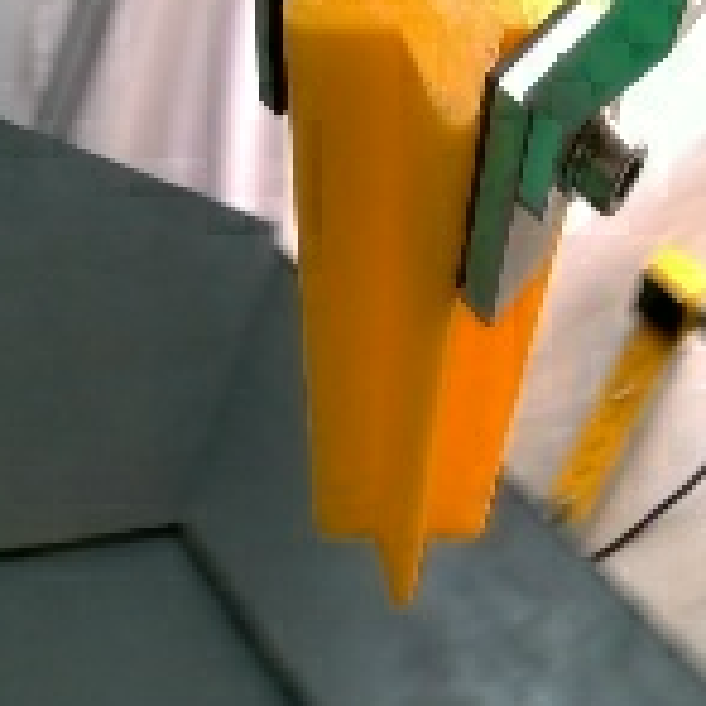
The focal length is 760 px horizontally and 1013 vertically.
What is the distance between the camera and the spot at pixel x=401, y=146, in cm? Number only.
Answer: 13.6
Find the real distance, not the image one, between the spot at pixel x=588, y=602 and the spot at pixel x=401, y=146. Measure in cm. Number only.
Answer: 46.1
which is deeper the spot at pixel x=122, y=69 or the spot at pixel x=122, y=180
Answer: spot at pixel x=122, y=69
